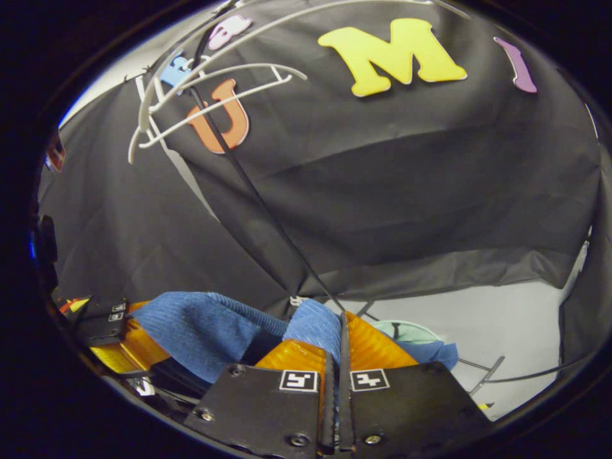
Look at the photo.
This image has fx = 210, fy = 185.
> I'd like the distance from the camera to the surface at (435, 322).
0.615 m
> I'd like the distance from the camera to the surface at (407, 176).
0.556 m
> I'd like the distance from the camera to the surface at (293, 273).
1.045 m
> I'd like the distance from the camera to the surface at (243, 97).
0.487 m
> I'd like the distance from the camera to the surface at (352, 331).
0.109 m
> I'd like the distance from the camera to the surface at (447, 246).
0.689 m
